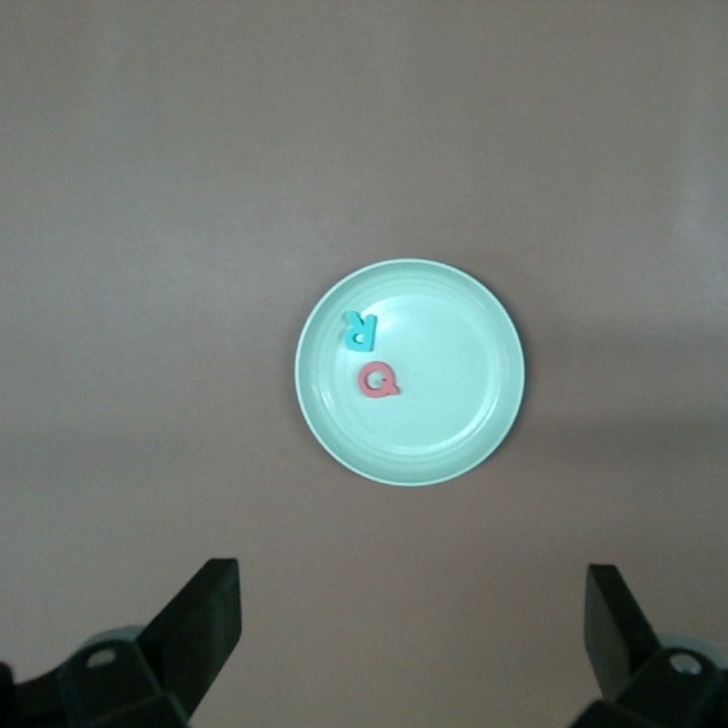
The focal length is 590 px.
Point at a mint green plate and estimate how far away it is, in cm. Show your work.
Pixel: (423, 428)
Endpoints: (296, 373), (524, 373)
Span in pixels = 524 − 296 = 228 px
Real span ≈ 19.9 cm
Depth = focal length × real span / span in pixels = 590 × 19.9 / 228 = 51.5 cm
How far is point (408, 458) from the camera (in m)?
0.54
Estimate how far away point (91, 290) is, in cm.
52.6
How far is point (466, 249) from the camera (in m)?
0.53
